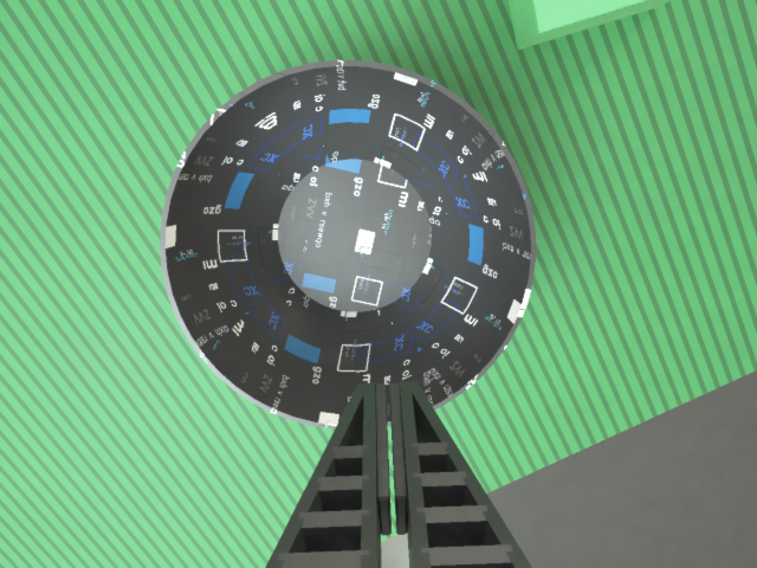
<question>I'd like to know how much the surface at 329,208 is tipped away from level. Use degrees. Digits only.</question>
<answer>0</answer>
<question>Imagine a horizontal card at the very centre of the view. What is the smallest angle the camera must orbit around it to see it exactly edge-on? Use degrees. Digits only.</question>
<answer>75</answer>
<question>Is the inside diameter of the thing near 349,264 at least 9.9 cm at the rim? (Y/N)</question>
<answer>Y.</answer>
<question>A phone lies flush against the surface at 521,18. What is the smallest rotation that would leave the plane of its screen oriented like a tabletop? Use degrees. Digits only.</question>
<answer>90</answer>
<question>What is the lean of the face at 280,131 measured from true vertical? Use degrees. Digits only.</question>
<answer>30</answer>
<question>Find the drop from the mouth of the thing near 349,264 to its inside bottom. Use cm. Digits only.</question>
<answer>6.9</answer>
